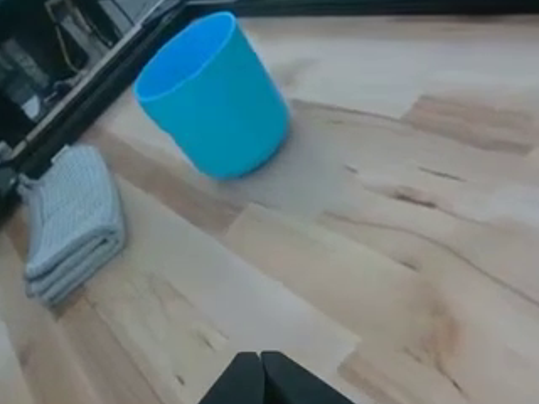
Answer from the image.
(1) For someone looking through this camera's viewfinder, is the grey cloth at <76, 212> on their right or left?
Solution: Left
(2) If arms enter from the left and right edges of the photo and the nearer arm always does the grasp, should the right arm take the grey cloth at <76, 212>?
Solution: No
